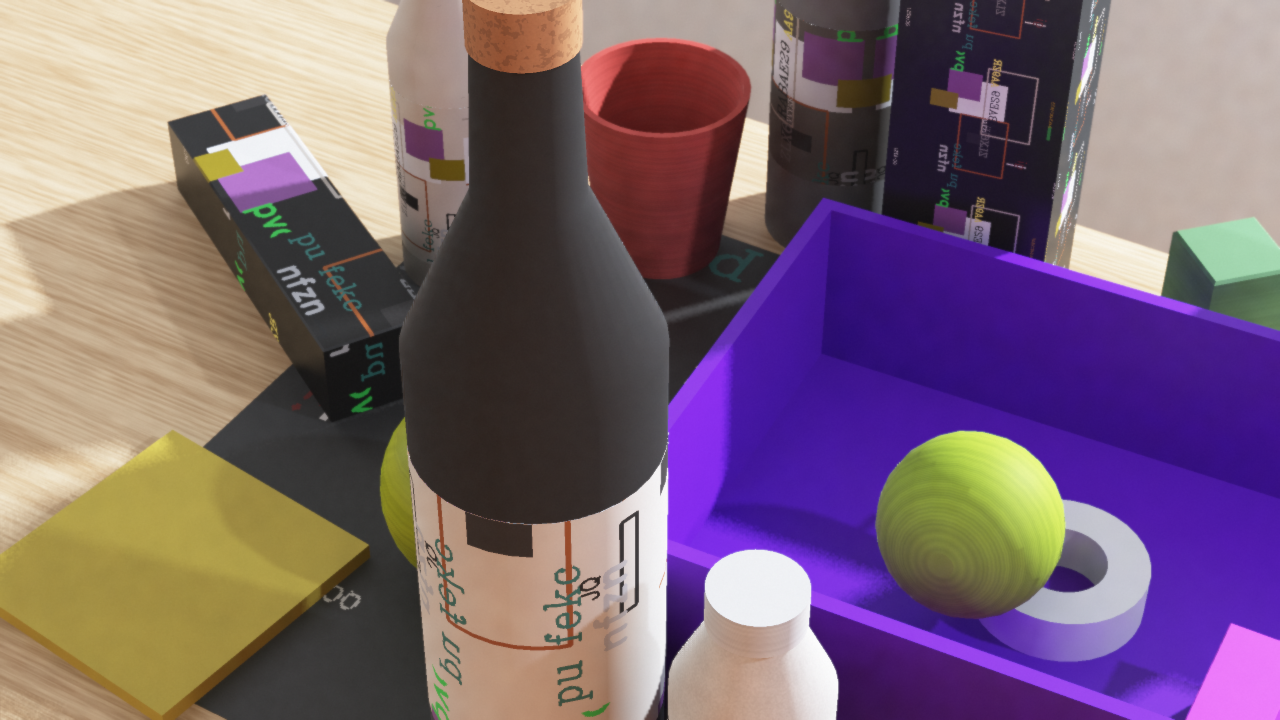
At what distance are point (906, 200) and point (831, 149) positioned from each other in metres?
0.071

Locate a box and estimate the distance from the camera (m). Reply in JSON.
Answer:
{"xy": [296, 251], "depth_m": 0.915}

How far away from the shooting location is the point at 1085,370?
86.3 cm

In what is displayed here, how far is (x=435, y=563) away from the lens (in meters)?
0.667

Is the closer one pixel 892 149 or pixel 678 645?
pixel 678 645

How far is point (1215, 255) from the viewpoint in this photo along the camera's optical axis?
36.06 inches

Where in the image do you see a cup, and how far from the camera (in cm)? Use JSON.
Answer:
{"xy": [664, 171], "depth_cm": 91.6}

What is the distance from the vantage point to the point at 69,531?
2.747 feet

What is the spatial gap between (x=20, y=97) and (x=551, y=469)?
0.538 metres

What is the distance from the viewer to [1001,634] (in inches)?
31.47

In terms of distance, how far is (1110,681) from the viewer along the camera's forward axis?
2.583 feet

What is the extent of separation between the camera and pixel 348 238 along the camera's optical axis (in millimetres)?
921

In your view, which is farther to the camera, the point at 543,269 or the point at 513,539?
the point at 513,539

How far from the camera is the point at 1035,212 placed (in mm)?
854

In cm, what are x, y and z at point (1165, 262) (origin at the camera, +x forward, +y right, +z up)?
(97.2, 22.4, 4.2)

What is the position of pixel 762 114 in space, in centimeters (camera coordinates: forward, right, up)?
(148.8, 8.0, 16.0)

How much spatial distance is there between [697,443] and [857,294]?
0.390ft

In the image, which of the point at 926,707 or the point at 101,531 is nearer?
the point at 926,707

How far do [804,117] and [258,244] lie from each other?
0.745 feet
